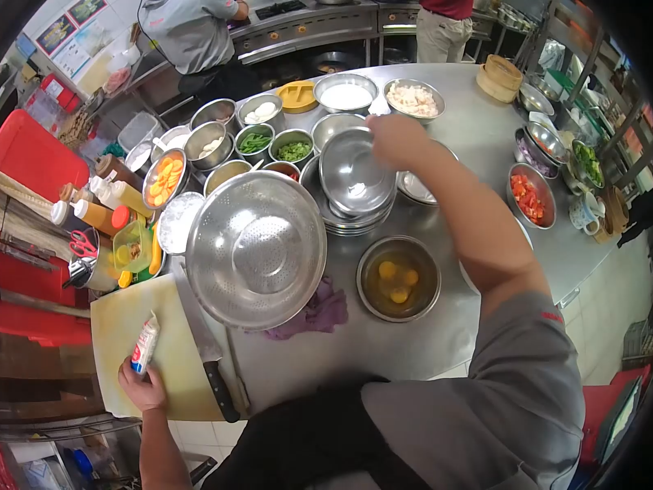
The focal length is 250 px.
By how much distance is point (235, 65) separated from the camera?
0.848 meters

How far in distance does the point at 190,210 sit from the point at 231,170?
0.457 feet

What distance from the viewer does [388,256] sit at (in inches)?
19.14

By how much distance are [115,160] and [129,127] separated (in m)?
1.287

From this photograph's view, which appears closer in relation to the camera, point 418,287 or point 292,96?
point 418,287

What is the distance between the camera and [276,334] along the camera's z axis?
1.386 ft

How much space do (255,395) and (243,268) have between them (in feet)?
0.878

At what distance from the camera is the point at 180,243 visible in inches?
20.02

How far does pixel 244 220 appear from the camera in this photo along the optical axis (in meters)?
0.472

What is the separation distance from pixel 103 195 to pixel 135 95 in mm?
1206

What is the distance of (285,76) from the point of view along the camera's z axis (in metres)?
1.568

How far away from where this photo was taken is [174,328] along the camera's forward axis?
1.453 ft

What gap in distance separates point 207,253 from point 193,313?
0.450 feet

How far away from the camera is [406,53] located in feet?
5.321

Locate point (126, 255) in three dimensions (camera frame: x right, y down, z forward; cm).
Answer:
(-51.8, 2.6, 50.2)

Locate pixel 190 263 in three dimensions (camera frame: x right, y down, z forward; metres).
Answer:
(-0.246, 0.034, 0.409)

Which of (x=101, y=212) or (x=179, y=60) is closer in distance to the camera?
(x=101, y=212)

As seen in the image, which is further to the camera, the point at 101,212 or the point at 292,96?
the point at 292,96

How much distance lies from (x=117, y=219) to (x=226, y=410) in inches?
21.12

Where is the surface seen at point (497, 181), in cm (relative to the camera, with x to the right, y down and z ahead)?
(48.5, -17.7, 56.7)

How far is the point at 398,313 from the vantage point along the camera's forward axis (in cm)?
43.3
